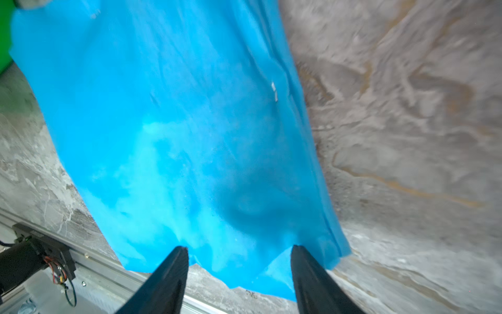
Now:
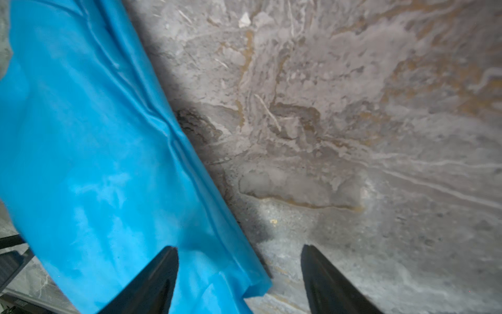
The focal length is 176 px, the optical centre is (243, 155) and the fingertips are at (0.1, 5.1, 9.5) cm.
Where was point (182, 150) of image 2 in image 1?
[296, 106]
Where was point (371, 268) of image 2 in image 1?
[462, 264]
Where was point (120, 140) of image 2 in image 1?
[222, 82]
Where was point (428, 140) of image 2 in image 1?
out of view
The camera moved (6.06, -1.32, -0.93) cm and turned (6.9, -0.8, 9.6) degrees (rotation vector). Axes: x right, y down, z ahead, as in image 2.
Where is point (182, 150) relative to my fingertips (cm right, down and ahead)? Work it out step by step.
Match in image 1: (296, 106)
Lens distortion: small
Corrected for the turn = (296, 106) rotated by (-6.9, 0.8, -9.6) degrees = (290, 120)
Parallax in x = 290 − 182 = 108 px
Pixels from centre = 290 − 243 = 47 px
Depth = (focal length × move right − pixels from centre × move ahead) / parallax = (176 × 6.06 − 47 × (-0.93)) / 108 = (1066.56 − (-43.71)) / 108 = 1110.27 / 108 = 10.3 cm
Right of the camera = (x − centre x) × depth / focal length = (182 − 243) × 10.3 / 176 = -3.6 cm
Down from the camera = (y − centre y) × depth / focal length = (150 − 155) × 10.3 / 176 = -0.3 cm
From the fingertips = (right, down, depth) − fingertips = (-3.6, -0.3, 10.3) − (0.1, 5.1, 9.5) = (-3.7, -5.4, 0.8) cm
Would closing now pinch that exact spot? no
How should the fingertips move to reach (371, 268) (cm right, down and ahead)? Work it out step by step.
Match in image 1: (462, 264)
Lens distortion: small
Corrected for the turn = (462, 264) rotated by (-6.9, 0.8, -9.6) degrees = (504, 255)
Parallax in x = 504 − 371 = 133 px
Pixels from centre = 504 − 243 = 261 px
Depth = (focal length × move right − pixels from centre × move ahead) / parallax = (176 × 6.06 − 261 × (-0.93)) / 133 = (1066.56 − (-242.73)) / 133 = 1309.29 / 133 = 9.8 cm
Right of the camera ≈ 7.2 cm
Down from the camera ≈ 5.9 cm
From the fingertips = (right, down, depth) − fingertips = (7.2, 5.9, 9.8) − (0.1, 5.1, 9.5) = (7.1, 0.8, 0.3) cm
Would closing now pinch that exact spot? no
